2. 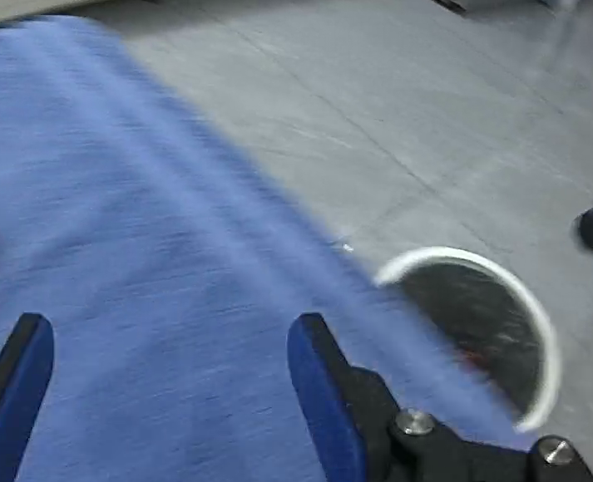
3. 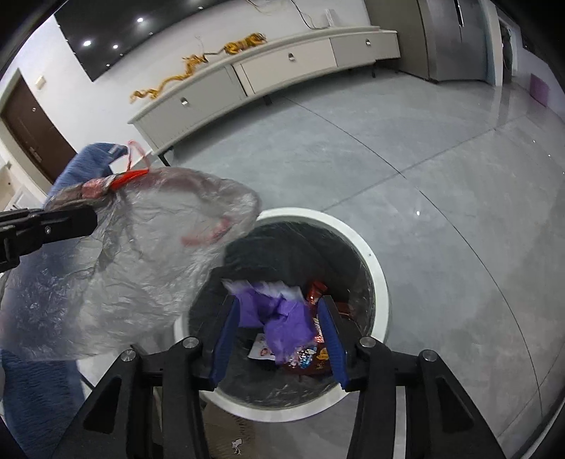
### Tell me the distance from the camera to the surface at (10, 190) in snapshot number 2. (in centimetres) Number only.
26.2

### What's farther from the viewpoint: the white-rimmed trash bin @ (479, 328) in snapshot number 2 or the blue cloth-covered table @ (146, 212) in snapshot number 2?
white-rimmed trash bin

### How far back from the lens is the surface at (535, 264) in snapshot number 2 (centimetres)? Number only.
101.9

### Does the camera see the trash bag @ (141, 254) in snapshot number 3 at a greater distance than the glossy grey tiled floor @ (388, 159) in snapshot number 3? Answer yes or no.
no

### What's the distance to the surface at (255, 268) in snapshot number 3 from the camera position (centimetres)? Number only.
34.3

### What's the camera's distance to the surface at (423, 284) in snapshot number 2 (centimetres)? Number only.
61.7

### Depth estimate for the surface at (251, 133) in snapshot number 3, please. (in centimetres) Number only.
99.3

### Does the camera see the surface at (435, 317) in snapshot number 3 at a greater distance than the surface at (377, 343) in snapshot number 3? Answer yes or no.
yes

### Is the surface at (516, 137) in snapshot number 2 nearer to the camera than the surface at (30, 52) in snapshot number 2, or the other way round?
surface at (30, 52) in snapshot number 2

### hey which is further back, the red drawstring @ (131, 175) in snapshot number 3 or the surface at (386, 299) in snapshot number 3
surface at (386, 299) in snapshot number 3

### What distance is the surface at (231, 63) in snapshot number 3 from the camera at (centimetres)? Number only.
81.0

